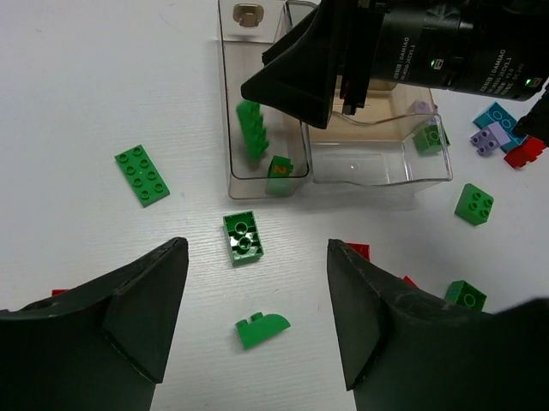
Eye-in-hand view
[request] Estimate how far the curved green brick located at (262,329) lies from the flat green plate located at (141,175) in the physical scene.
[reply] ~0.202 m
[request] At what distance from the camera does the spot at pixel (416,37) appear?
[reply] ~0.209 m
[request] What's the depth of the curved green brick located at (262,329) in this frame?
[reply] ~0.310 m
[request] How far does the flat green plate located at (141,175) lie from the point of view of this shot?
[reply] ~0.359 m
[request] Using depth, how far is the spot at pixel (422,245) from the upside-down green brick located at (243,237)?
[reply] ~0.218 m
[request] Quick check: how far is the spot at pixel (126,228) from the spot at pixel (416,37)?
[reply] ~0.304 m
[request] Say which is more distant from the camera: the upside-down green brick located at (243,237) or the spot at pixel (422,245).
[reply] the spot at pixel (422,245)
